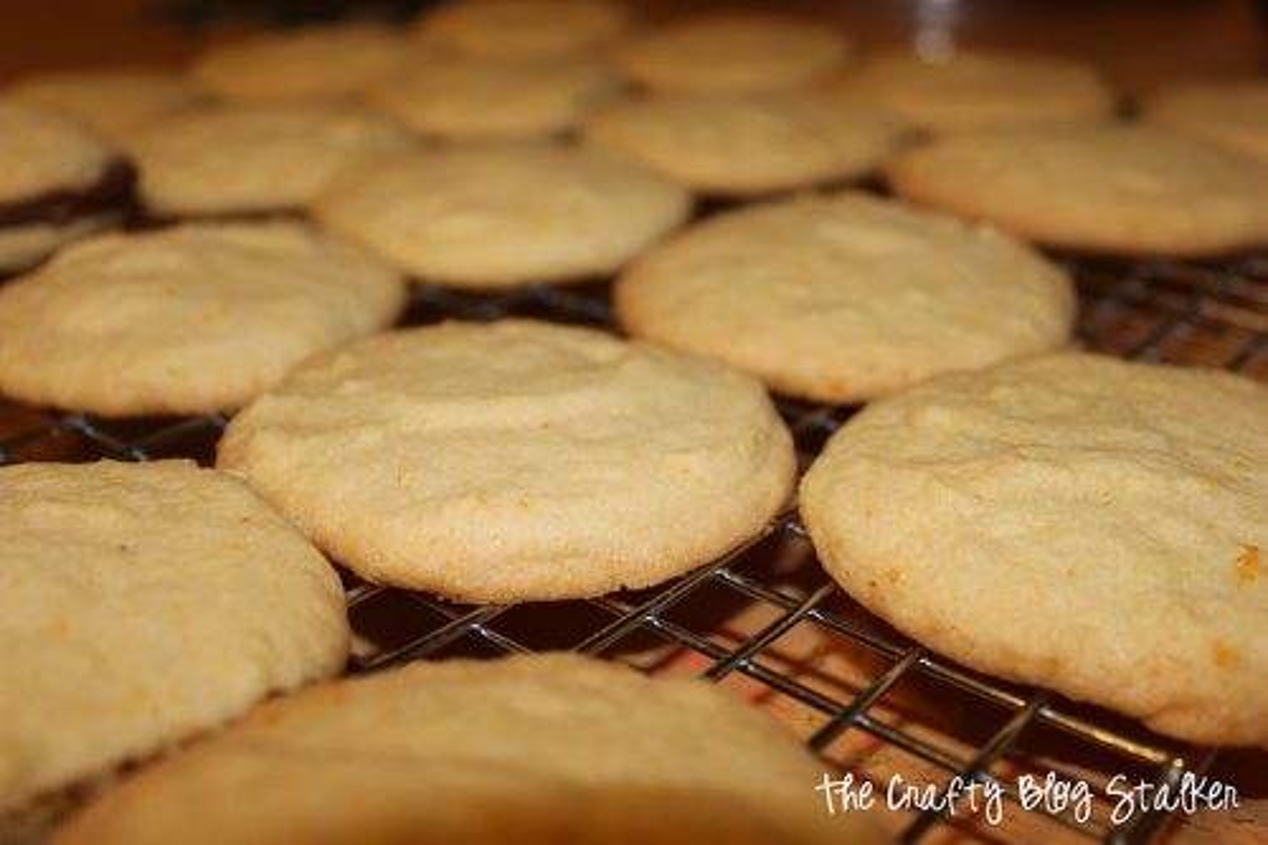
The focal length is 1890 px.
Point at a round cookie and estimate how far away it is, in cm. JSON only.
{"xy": [518, 458], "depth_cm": 21.9}
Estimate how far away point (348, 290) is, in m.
0.268
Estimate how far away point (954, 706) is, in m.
0.223
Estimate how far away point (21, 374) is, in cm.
24.6
